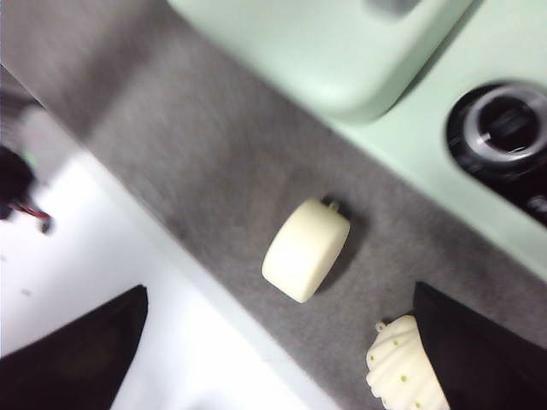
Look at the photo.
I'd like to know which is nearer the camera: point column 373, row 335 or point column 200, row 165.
point column 373, row 335
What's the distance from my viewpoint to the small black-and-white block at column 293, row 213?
I don't see a small black-and-white block.
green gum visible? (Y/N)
N
